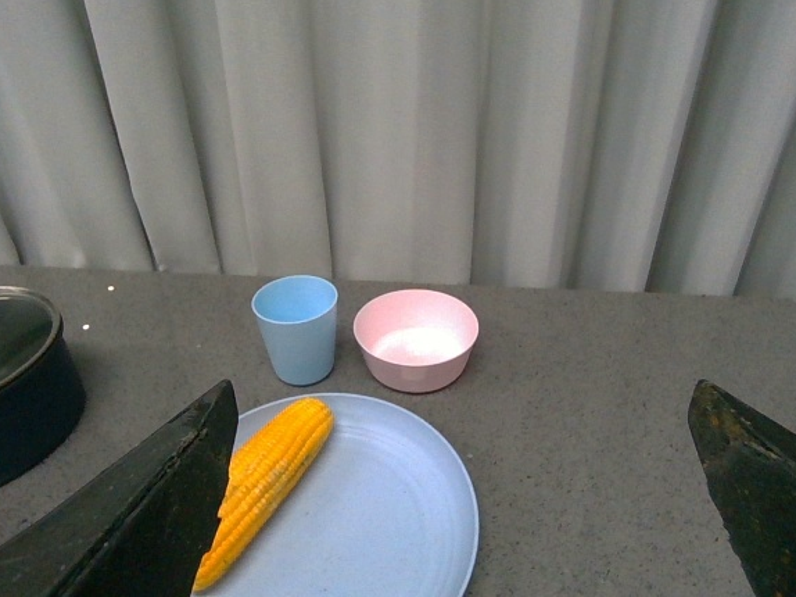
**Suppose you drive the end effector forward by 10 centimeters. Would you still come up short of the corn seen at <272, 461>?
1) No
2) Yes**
2

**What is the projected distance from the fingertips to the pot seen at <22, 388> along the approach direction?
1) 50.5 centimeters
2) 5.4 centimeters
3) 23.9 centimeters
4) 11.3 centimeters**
3

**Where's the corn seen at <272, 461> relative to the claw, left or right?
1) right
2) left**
2

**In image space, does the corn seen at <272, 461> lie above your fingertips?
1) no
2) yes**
1

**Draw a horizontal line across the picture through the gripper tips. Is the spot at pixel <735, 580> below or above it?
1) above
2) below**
2

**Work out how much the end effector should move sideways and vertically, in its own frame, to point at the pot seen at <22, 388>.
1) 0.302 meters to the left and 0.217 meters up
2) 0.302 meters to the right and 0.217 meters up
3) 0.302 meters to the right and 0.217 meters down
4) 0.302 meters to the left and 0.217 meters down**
4

